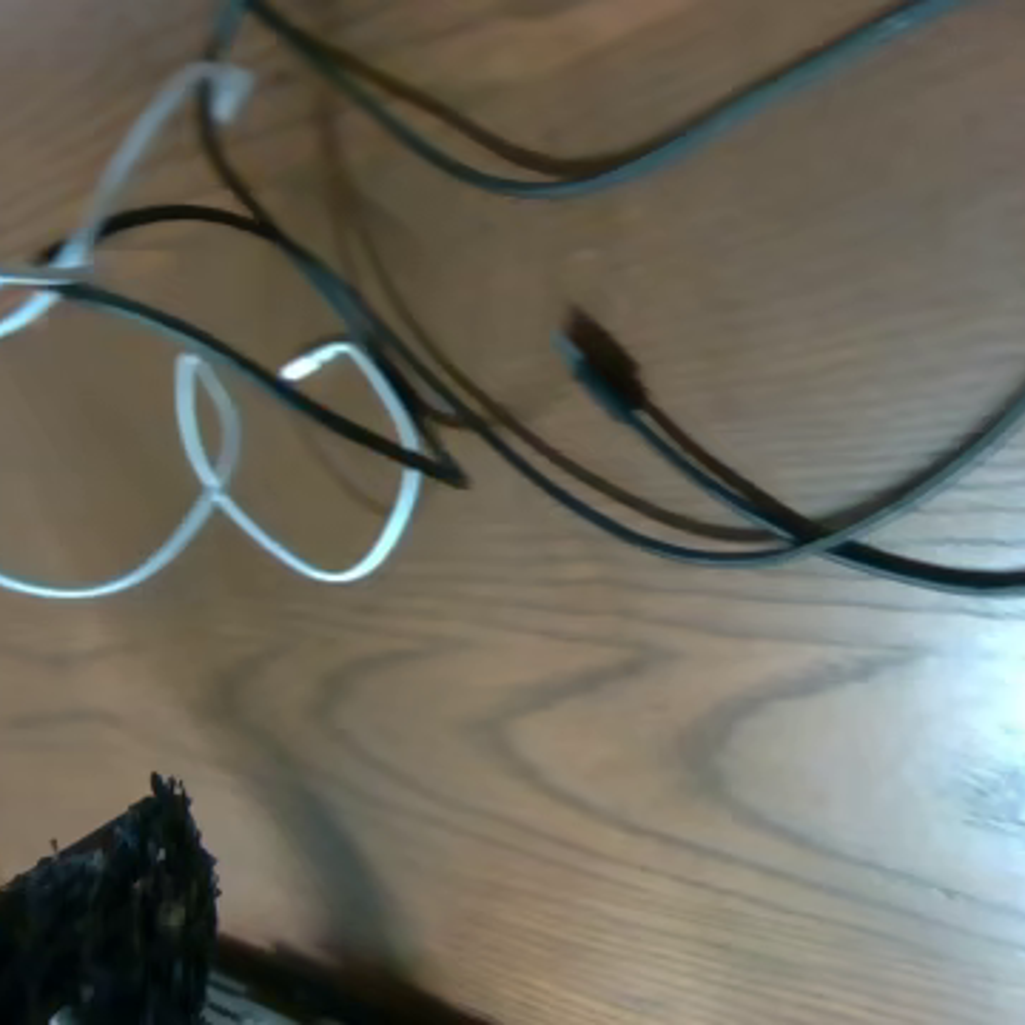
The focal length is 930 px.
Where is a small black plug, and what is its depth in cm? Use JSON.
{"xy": [605, 368], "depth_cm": 28.2}
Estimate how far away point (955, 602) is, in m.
0.240
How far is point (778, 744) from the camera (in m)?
0.286
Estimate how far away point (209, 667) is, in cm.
48.5
